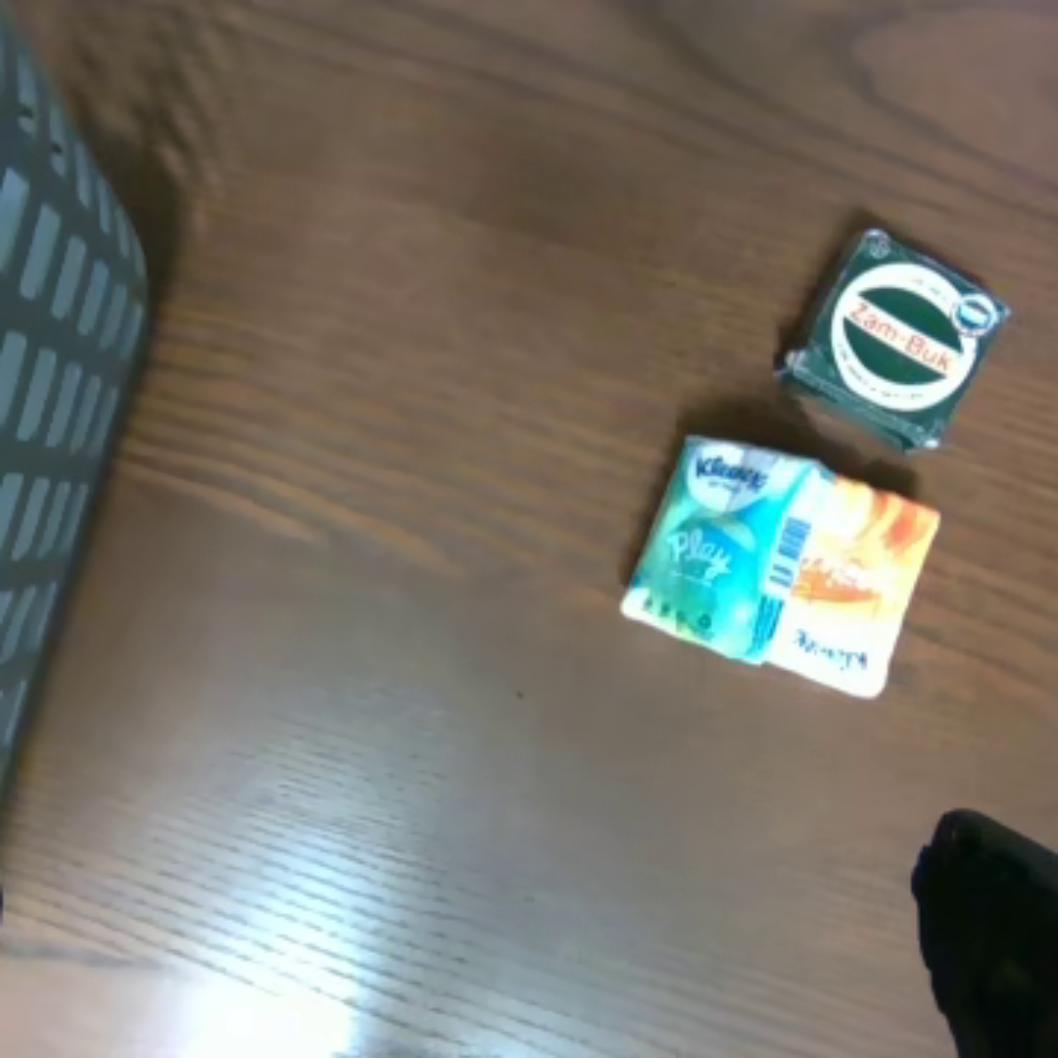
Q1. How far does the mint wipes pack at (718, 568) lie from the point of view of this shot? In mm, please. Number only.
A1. 340

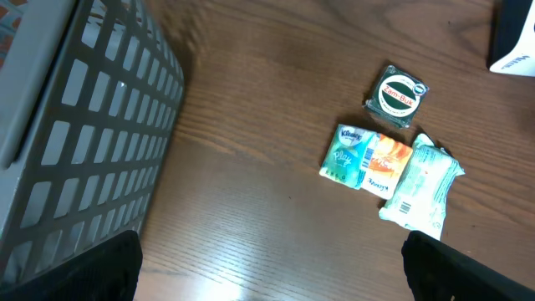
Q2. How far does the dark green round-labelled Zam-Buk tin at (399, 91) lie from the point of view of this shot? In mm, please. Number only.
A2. 360

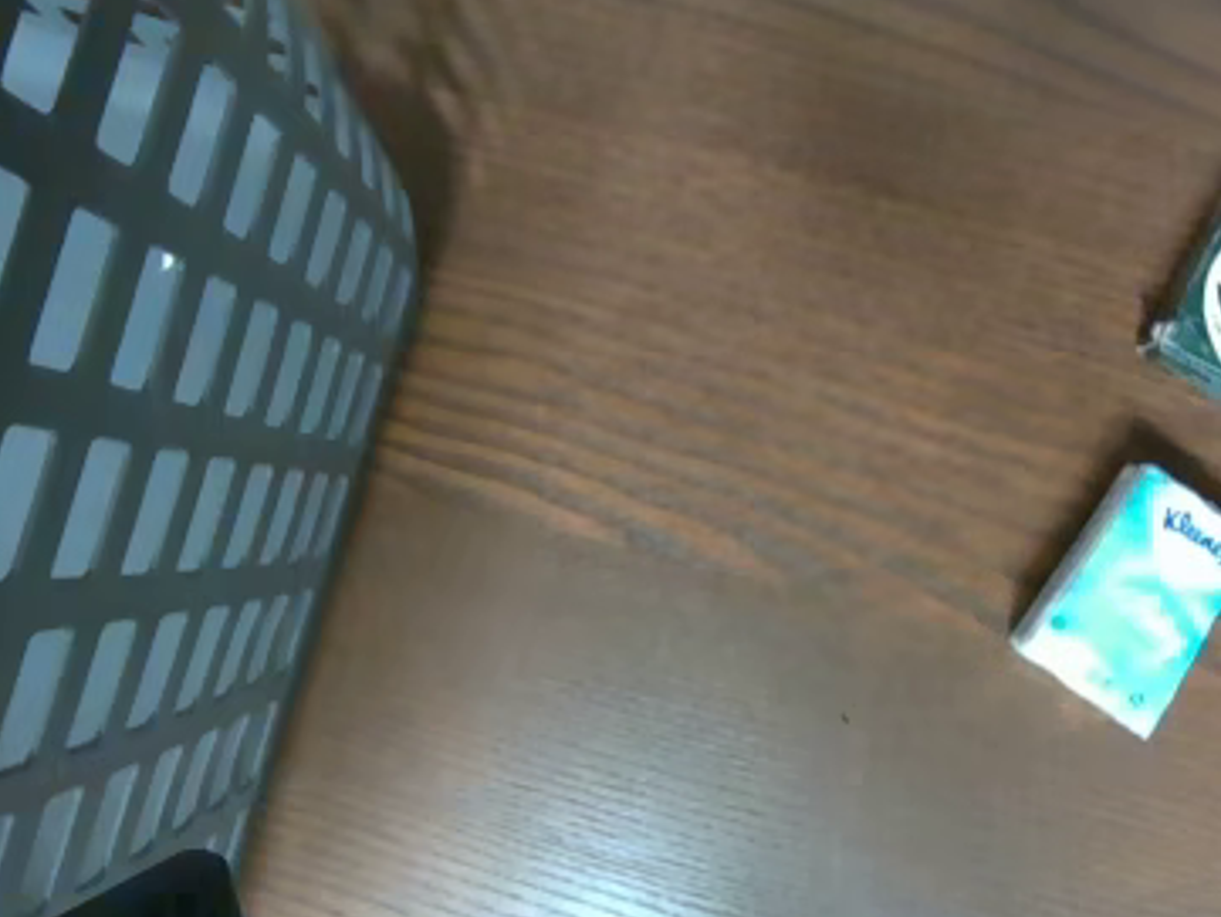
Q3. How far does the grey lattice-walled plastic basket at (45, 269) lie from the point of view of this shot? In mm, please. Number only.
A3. 170

